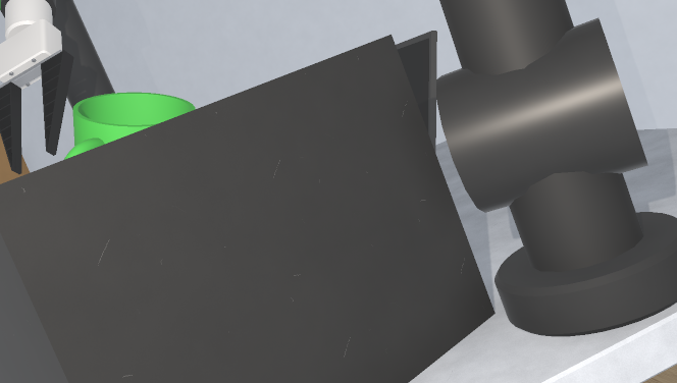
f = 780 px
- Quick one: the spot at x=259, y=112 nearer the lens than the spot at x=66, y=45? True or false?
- true
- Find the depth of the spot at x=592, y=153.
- 484 mm or so.
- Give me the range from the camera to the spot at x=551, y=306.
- The camera is 499 mm from the spot at x=551, y=306.
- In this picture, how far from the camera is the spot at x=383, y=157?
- About 535 mm from the camera.
